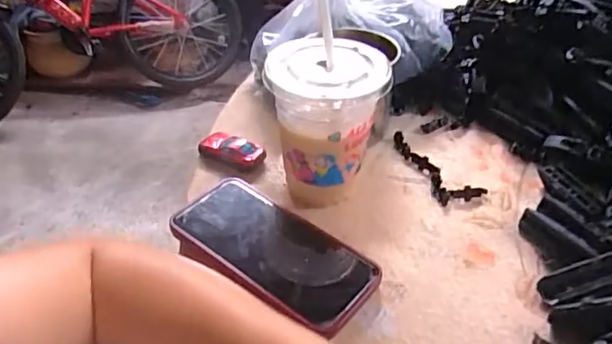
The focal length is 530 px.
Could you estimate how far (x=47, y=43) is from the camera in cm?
181.6

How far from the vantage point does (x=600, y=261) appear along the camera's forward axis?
38.6 centimetres

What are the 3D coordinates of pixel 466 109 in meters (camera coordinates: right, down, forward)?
(0.166, -0.065, 0.557)

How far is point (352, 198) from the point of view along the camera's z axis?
0.467m

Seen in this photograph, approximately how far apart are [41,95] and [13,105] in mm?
99

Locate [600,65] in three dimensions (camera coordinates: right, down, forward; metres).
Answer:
(0.283, -0.102, 0.521)

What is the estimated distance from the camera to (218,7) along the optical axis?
2.000 metres

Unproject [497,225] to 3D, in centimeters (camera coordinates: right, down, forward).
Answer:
(15.8, 4.4, 44.5)

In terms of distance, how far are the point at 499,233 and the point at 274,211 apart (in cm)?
18.9

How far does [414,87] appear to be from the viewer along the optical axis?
0.578 meters

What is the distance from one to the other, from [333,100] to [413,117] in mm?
209

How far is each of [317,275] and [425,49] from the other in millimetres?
263

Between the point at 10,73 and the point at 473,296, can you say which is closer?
the point at 473,296

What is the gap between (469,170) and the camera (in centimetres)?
49.8

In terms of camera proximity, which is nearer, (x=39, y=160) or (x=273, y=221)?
(x=273, y=221)

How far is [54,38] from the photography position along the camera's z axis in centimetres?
181.9

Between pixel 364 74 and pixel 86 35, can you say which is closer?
pixel 364 74

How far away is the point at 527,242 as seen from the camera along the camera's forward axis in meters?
0.433

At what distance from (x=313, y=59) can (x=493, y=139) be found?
22.2 centimetres

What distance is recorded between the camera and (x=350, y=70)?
403 mm

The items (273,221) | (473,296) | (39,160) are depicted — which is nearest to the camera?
(473,296)

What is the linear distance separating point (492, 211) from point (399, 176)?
0.285ft

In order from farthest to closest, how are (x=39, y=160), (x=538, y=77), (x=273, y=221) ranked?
(x=39, y=160)
(x=538, y=77)
(x=273, y=221)
